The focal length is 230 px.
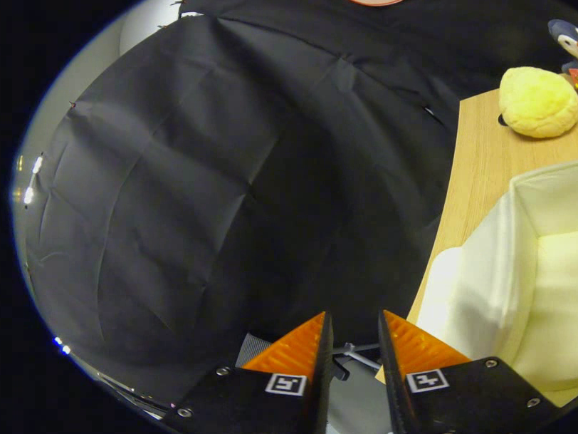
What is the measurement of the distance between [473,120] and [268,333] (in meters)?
0.999

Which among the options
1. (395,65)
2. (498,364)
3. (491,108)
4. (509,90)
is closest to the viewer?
(498,364)

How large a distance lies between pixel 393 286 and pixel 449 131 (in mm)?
866

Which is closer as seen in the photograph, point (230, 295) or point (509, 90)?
point (509, 90)

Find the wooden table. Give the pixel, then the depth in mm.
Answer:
(481, 159), 363 mm

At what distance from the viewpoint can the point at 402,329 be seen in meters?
0.103

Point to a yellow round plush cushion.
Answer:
(540, 102)

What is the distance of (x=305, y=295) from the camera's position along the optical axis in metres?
0.802

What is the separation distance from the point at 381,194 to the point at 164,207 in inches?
32.65

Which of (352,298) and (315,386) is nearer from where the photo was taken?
(315,386)

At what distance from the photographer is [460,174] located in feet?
1.359

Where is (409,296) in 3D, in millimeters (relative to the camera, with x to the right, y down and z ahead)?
(549, 438, 938)

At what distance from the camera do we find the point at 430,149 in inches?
32.79

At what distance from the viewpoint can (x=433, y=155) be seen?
2.756 feet

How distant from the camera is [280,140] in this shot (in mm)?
791

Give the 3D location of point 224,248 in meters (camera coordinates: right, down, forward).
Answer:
(-0.206, 0.109, 0.713)

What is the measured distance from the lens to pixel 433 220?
936mm

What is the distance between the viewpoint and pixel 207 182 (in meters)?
0.708

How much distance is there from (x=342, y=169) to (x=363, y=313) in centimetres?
68.5
